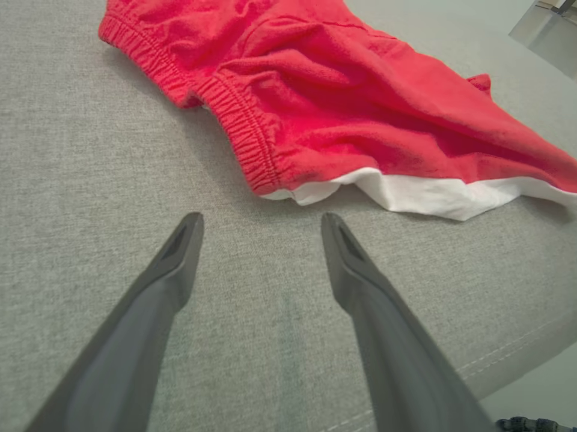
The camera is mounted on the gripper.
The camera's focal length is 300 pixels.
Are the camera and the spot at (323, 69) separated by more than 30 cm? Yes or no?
No.
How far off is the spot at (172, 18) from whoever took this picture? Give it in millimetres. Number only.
162
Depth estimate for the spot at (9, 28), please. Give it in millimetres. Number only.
166
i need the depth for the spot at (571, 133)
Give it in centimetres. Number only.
32.1
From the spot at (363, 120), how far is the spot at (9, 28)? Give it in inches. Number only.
9.6
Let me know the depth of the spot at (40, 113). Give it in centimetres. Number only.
13.8
